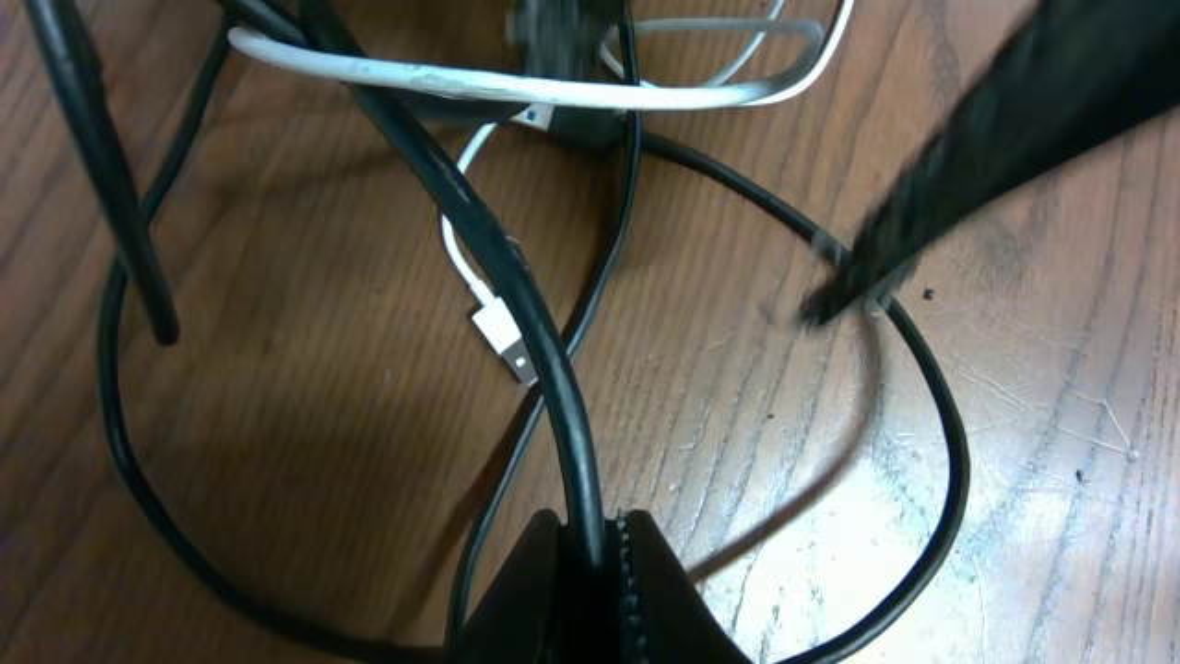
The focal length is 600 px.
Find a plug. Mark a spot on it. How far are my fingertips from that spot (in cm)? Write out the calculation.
Where the fingertips would meet: at (588, 544), depth ≈ 9.5 cm
Plug: at (493, 321), depth ≈ 17.6 cm
Forward = object depth − fingertip depth = 17.6 − 9.5 = 8.1 cm
Right of the fingertips ≈ -2.9 cm
Down from the fingertips ≈ -3.7 cm
Straight-line distance = √(forward² + right² + down²) = √(8.1² + (-2.9)² + (-3.7)²) = 9.4 cm
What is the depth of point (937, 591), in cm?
17.2
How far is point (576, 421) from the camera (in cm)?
8.0
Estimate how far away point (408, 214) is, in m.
0.182
